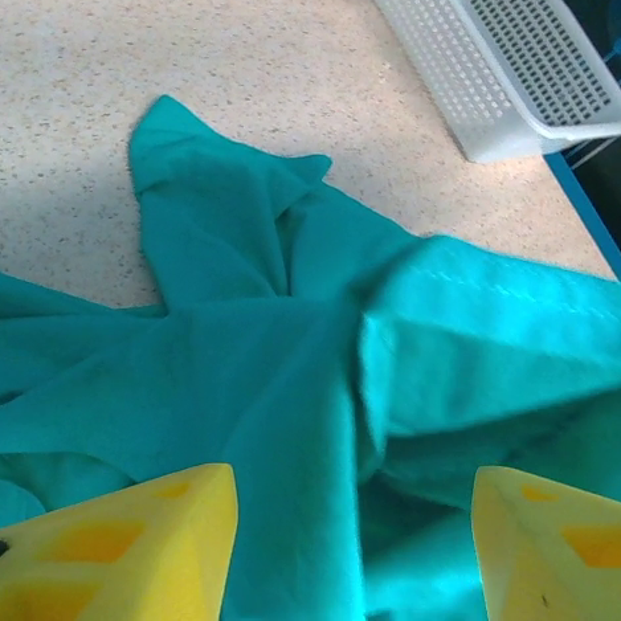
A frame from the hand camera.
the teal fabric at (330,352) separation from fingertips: 3 centimetres
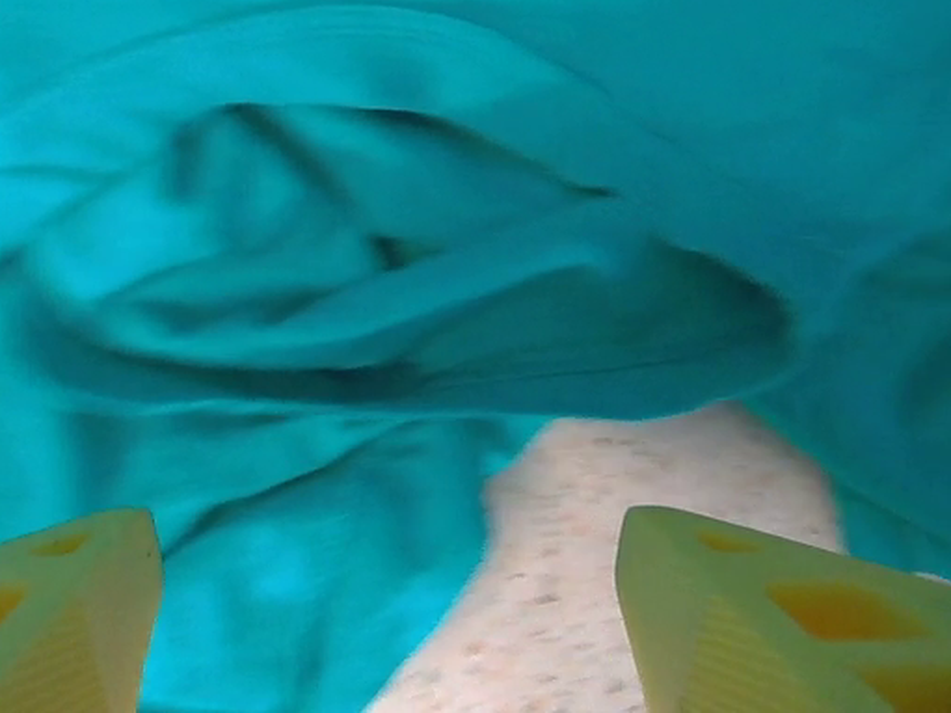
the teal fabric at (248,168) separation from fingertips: 11 centimetres
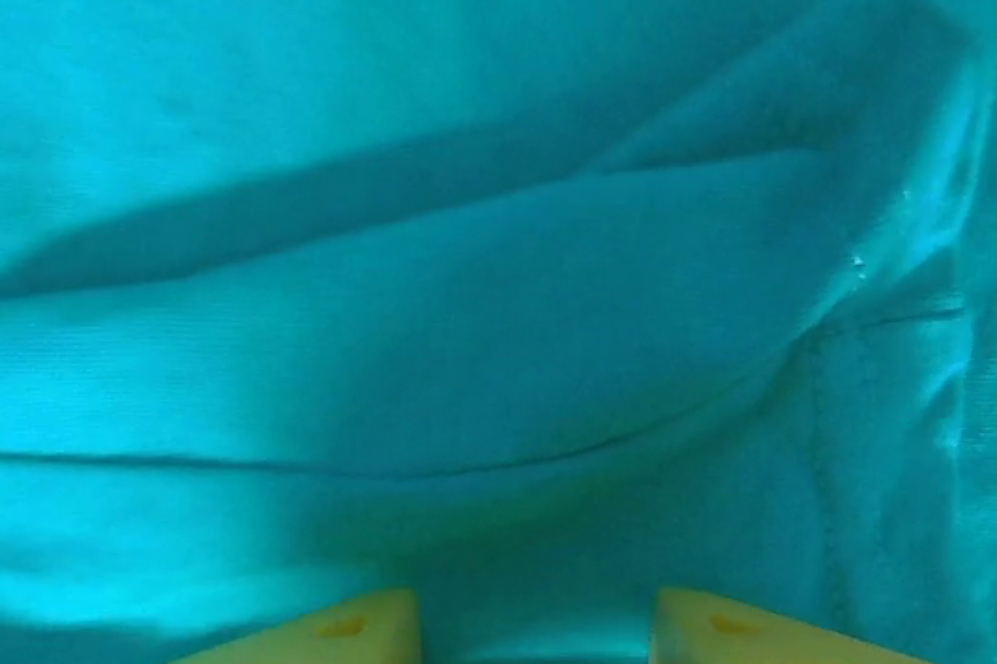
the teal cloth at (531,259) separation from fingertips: 5 centimetres
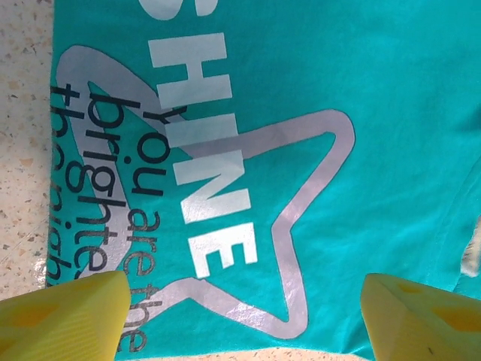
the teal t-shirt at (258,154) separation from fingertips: 7 centimetres
